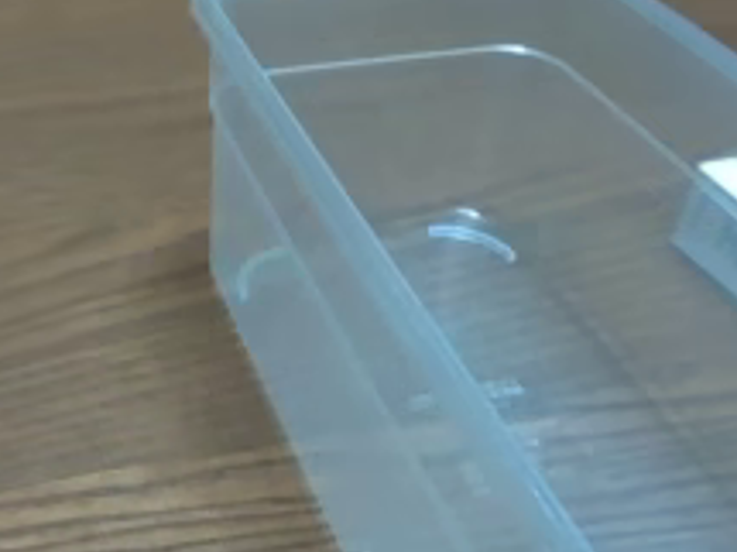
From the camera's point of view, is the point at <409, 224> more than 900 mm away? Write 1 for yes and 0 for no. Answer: 0
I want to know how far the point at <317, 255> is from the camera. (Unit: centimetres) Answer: The point at <317, 255> sits about 26.6 cm away.
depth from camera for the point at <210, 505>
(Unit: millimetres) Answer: It's about 302 mm away.
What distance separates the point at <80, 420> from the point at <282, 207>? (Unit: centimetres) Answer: Roughly 9.4 cm in a straight line.
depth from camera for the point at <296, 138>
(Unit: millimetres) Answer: 267 mm, roughly.
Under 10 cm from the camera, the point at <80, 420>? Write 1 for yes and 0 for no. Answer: 0
